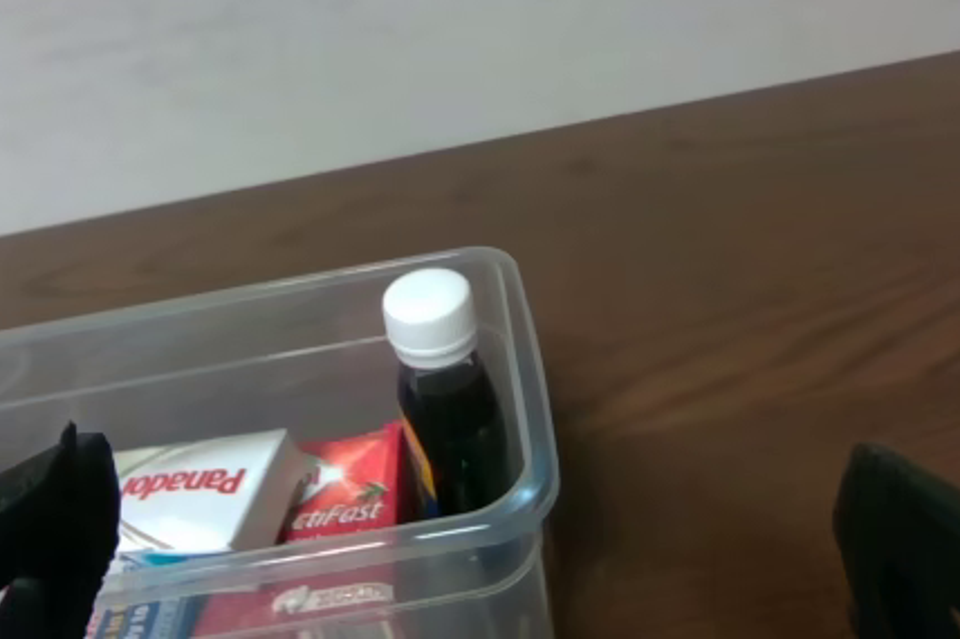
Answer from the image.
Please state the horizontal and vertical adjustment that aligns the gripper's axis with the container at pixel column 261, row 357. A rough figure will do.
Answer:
Left 9 cm, then down 9 cm
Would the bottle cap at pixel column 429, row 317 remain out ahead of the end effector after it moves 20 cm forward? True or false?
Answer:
False
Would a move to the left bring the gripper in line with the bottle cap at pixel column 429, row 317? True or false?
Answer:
True
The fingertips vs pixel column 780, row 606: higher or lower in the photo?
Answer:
Higher
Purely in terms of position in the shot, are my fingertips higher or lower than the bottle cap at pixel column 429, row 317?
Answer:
Lower
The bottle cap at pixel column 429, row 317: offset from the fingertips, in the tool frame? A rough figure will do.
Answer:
Left 1 cm, then down 4 cm, then forward 12 cm
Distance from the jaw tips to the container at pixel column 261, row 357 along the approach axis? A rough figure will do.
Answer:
17 cm
